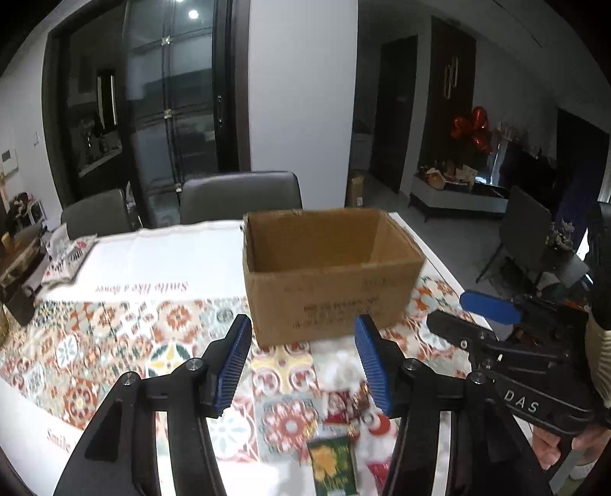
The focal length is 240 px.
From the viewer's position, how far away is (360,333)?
4.19 inches

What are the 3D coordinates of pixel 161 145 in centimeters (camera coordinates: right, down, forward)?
(-89.6, -65.6, 118.5)

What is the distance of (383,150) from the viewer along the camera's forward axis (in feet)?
9.73

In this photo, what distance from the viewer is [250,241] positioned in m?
0.35

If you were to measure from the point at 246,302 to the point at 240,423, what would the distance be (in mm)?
218

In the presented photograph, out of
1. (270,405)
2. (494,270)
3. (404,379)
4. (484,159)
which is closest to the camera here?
(404,379)

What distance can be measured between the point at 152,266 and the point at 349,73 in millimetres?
1324

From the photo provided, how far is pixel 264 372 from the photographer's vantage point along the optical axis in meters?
0.30

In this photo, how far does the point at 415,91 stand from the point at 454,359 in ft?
8.95

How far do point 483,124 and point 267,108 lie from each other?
7.956 ft

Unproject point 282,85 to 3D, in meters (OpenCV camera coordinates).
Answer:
(-0.122, -0.879, 1.046)

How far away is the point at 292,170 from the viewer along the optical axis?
4.455 feet

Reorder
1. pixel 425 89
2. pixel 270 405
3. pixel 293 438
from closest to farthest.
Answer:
pixel 293 438 < pixel 270 405 < pixel 425 89

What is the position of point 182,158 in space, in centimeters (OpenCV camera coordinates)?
(-77.0, -57.5, 127.1)

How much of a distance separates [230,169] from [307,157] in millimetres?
475

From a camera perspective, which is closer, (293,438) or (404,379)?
(404,379)

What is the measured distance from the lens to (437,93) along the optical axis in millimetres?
1733

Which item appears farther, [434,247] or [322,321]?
[434,247]

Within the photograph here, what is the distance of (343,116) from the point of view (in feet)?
3.96

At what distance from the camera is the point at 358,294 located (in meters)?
0.29

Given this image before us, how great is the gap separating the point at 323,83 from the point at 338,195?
2.389 feet

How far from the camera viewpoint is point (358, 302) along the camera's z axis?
29.9 cm
